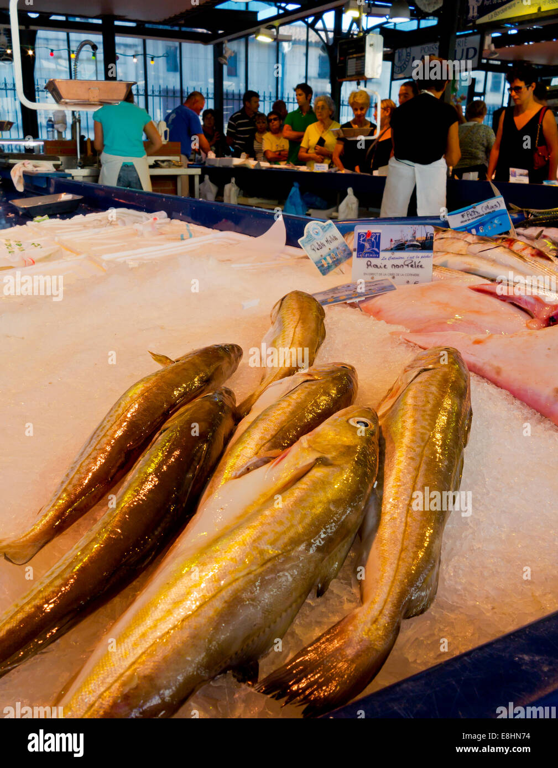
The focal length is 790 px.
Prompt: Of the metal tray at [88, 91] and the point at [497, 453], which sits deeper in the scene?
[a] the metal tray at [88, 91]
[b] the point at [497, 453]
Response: a

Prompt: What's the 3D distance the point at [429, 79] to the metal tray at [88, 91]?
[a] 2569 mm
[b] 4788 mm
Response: a

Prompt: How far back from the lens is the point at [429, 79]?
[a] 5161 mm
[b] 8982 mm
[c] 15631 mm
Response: a

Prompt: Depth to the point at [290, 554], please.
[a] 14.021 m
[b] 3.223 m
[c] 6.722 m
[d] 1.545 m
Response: d

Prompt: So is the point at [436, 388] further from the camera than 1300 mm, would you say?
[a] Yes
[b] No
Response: a

